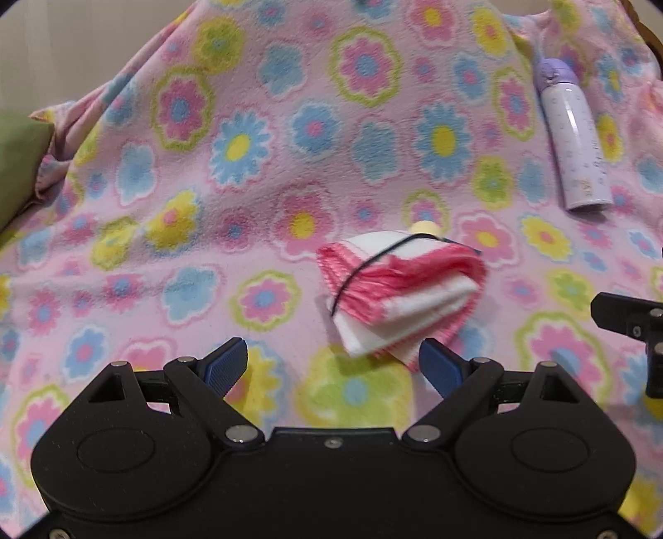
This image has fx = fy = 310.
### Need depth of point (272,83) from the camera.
Around 0.238 meters.

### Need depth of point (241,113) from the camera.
Around 0.245 meters.

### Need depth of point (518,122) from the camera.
Around 0.256 meters.

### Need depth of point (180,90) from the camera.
Around 0.223 meters.

